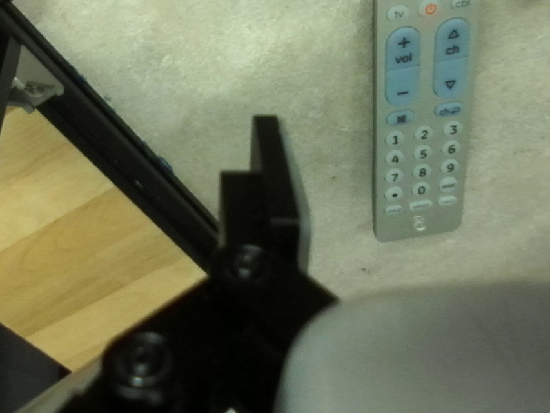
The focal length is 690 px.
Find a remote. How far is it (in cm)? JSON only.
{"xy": [426, 11], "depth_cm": 30.7}
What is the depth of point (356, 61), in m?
0.343
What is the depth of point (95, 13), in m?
0.312
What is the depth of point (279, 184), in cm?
12.1
